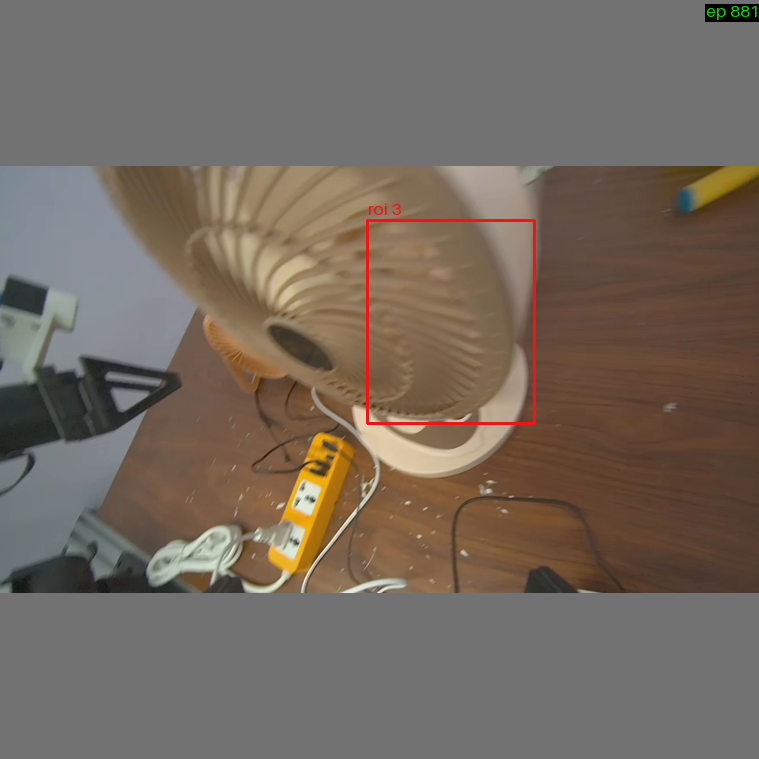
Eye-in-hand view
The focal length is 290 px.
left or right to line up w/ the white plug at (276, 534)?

left

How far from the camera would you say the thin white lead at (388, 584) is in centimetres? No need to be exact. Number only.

32

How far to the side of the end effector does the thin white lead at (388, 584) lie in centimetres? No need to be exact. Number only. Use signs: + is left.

-2

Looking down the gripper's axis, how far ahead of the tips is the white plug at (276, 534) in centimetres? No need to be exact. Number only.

19

